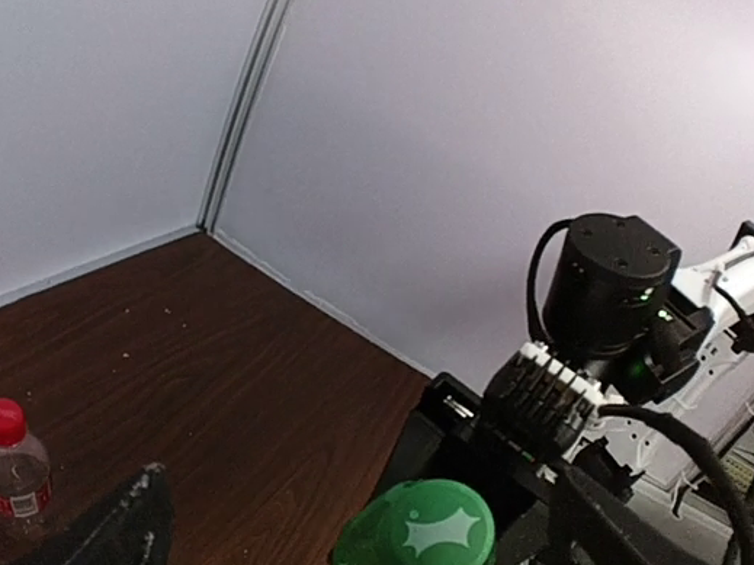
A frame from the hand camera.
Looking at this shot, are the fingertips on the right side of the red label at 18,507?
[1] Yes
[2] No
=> 1
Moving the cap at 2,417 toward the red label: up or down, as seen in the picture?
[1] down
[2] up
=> 1
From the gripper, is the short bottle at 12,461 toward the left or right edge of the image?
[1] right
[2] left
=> 2
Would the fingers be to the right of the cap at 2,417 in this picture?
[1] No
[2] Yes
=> 2
